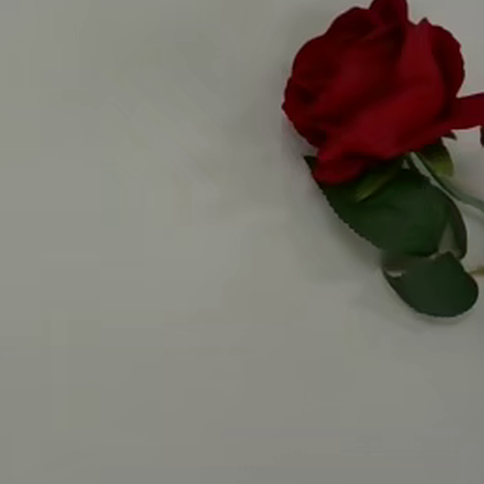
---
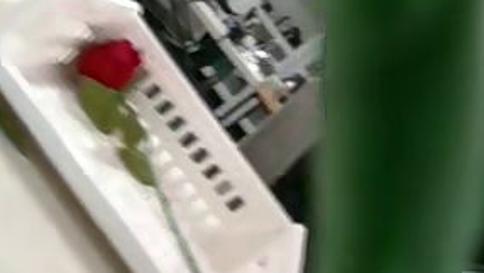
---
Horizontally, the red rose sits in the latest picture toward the left.
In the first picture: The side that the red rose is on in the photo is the right.
